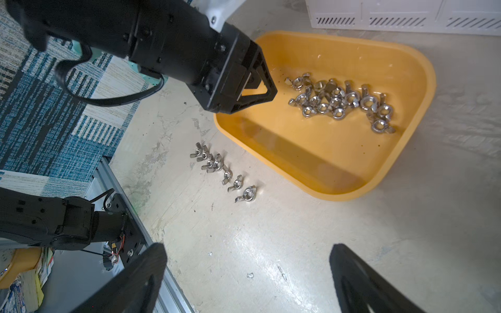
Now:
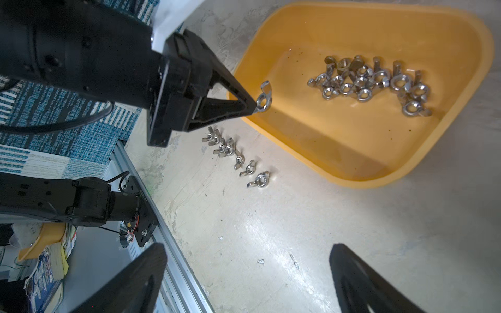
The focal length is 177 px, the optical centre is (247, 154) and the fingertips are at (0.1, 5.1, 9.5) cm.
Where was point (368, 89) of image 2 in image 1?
[342, 108]
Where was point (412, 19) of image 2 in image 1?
[373, 51]
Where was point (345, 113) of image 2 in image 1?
[323, 130]
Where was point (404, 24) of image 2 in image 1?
[367, 55]
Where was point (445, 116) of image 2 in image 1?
[404, 133]
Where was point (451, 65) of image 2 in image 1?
[407, 89]
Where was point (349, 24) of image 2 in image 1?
[322, 52]
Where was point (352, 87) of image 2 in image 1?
[328, 107]
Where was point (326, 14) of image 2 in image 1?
[302, 43]
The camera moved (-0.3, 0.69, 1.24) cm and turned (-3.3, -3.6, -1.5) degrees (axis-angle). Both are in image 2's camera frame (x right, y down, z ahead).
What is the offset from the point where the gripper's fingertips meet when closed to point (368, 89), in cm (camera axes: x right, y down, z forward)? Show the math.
Match in image 1: (342, 108)
Lens distortion: small
Without the rotation = (342, 108) rotated by (3.3, 3.6, 1.5) degrees = (360, 98)
Shift in y = 98 - 89 = 9 px, too small to triangulate
Depth by eye ≈ 22.0 cm
Right of the camera ≈ 15.2 cm
Down from the camera ≈ -7.6 cm
From the fingertips = (right, down, depth) - fingertips = (15.2, -7.6, 22.0) - (0.1, 5.1, 9.5) = (15.1, -12.7, 12.5) cm
Between the fingers? no
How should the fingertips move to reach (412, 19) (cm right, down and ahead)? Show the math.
Match in image 1: (373, 51)
Lens distortion: small
Without the rotation = (373, 51) rotated by (3.3, 3.6, 1.5) degrees = (399, 35)
Shift in y = 35 - 19 = 16 px
Pixels from centre = 35 - 154 = -119 px
Depth = (focal length · move down - pixels from centre · move ahead) / shift = (177 · 0.69 - (-119) · 1.24) / 16 = (122.13 - (-147.56)) / 16 = 269.69 / 16 = 16.9 cm
Right of the camera ≈ 15.9 cm
Down from the camera ≈ -12.1 cm
From the fingertips = (right, down, depth) - fingertips = (15.9, -12.1, 16.9) - (0.1, 5.1, 9.5) = (15.8, -17.2, 7.4) cm
Between the fingers? no
